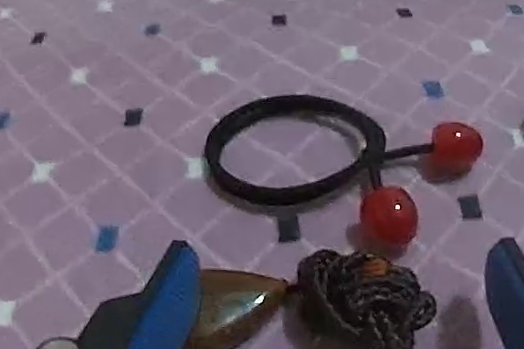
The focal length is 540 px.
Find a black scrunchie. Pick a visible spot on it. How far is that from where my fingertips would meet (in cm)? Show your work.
Where the fingertips would meet: at (339, 244), depth ~ 13.1 cm
Black scrunchie: at (360, 297), depth ~ 11.5 cm
Forward = object depth - fingertip depth = 11.5 - 13.1 = -1.6 cm
Right of the fingertips ~ 0.5 cm
Down from the fingertips ~ 0.8 cm
Straight-line distance = sqrt(forward**2 + right**2 + down**2) = sqrt((-1.6)**2 + 0.5**2 + 0.8**2) = 1.9 cm
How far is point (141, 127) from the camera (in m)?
0.17
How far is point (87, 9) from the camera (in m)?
0.23
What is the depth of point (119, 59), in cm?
20.1
